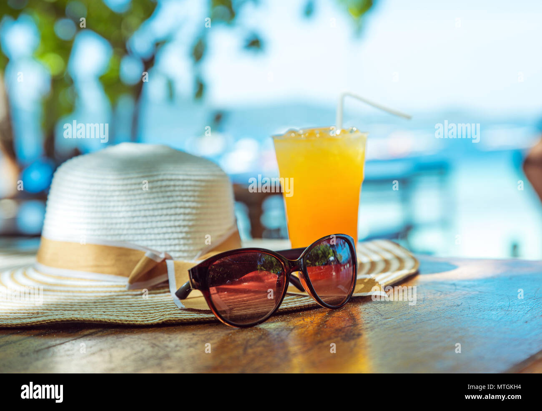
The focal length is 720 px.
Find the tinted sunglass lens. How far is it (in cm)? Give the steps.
Location: (246, 286)
Edge pixels: (212, 300), (283, 271)
Size in pixels = √((283 - 212)² + (300 - 271)²) = 77 px
True size ≈ 6.0 cm
Distance from the camera = focal length · true size / size in pixels = 720 · 6.0 / 77 = 56.1 cm
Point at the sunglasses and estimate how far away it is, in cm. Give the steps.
Location: (271, 278)
Edge pixels: (175, 294), (355, 265)
Size in pixels = √((355 - 175)² + (294 - 265)²) = 182 px
True size ≈ 14.3 cm
Distance from the camera = focal length · true size / size in pixels = 720 · 14.3 / 182 = 56.6 cm
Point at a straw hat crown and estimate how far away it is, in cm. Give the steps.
Location: (140, 199)
Edge pixels: (48, 196), (232, 202)
Size in pixels = √((232 - 48)² + (202 - 196)²) = 184 px
True size ≈ 17.2 cm
Distance from the camera = focal length · true size / size in pixels = 720 · 17.2 / 184 = 67.3 cm
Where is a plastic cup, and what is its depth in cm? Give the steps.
Location: (321, 181)
Edge pixels: (317, 238), (323, 128)
Size in pixels = √((323 - 317)² + (238 - 128)²) = 110 px
True size ≈ 10.7 cm
Distance from the camera = focal length · true size / size in pixels = 720 · 10.7 / 110 = 70.0 cm
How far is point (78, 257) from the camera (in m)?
0.664
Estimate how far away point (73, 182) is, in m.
0.677
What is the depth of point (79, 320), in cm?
54.7
